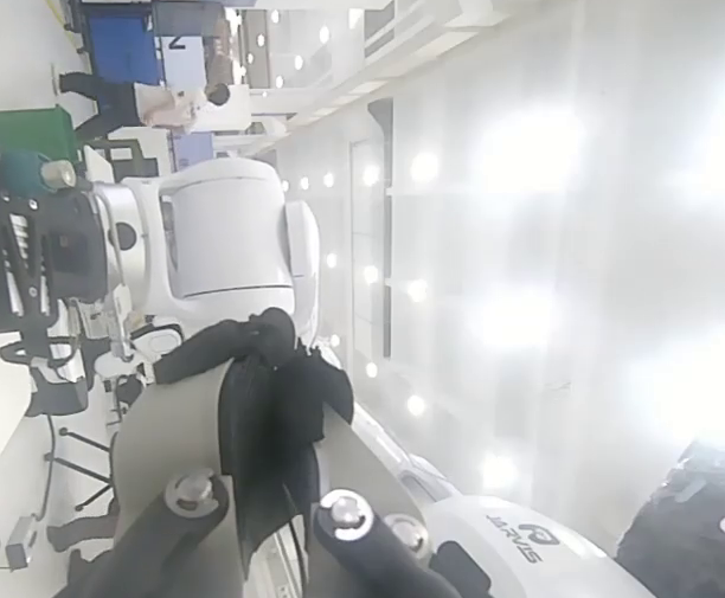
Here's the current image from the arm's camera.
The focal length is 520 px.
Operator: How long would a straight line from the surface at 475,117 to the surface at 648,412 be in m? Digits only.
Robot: 2.86
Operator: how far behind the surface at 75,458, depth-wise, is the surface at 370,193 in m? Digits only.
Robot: 3.91
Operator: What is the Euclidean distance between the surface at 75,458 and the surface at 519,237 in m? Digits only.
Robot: 3.58
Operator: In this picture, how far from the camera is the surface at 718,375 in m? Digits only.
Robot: 2.84
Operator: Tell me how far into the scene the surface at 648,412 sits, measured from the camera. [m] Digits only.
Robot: 3.25
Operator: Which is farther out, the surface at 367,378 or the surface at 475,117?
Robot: surface at 367,378
